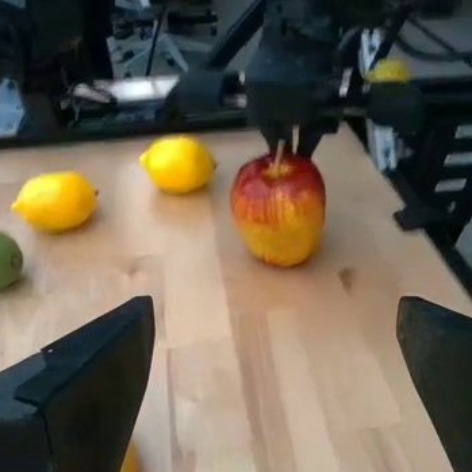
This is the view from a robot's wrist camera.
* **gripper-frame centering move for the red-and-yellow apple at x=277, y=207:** 1.8 cm to the right and 2.5 cm down
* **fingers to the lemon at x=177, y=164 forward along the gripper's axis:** 31.9 cm
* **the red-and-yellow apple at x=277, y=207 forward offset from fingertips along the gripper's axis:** 20.9 cm
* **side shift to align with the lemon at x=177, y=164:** 6.8 cm to the left
